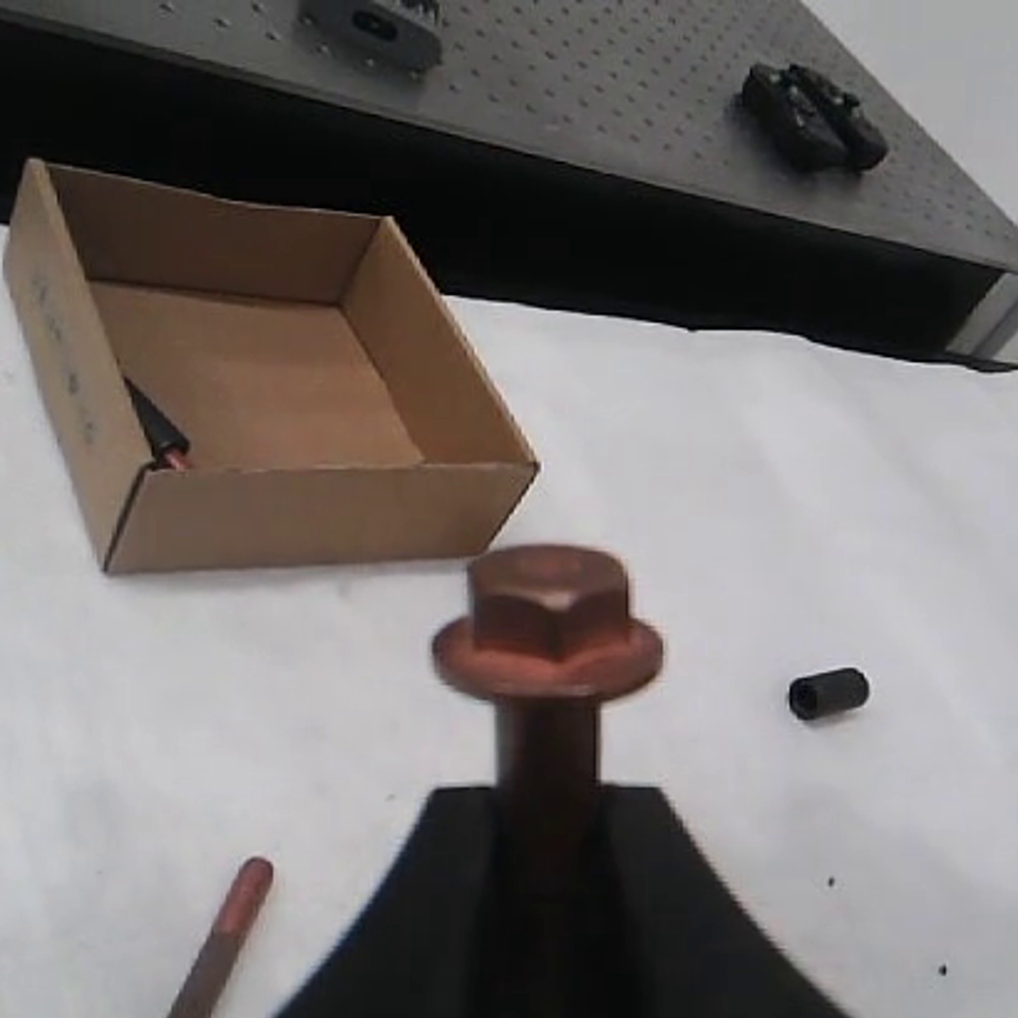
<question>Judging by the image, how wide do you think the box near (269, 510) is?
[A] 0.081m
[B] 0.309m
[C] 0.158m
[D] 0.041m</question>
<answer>C</answer>
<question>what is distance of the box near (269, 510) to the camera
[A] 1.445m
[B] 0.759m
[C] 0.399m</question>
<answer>C</answer>
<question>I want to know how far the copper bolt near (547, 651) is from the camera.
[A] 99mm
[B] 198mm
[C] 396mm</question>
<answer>A</answer>
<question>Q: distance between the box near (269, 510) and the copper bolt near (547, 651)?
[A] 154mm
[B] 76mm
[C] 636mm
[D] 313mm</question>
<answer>D</answer>
